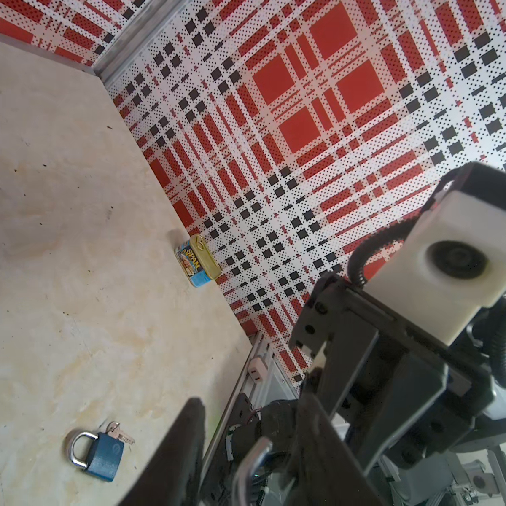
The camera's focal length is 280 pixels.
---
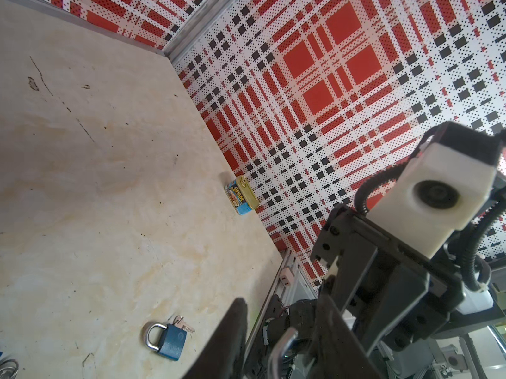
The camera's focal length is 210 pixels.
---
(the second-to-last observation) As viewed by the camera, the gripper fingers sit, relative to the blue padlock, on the right.
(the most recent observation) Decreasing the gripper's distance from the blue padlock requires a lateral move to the left.
